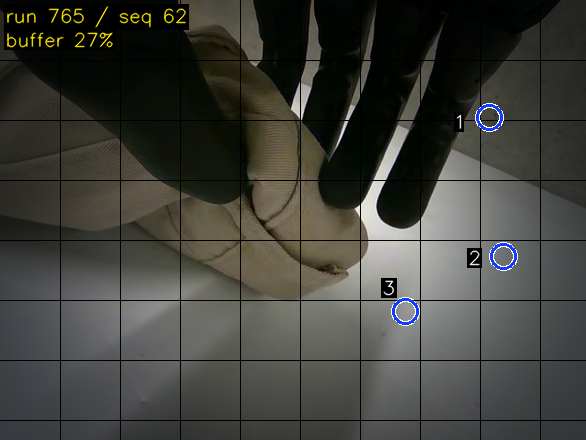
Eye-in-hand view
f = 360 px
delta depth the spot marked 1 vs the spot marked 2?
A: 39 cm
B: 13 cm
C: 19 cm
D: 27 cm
D
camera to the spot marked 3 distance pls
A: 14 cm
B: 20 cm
B
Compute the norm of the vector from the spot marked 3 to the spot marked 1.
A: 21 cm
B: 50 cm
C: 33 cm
B
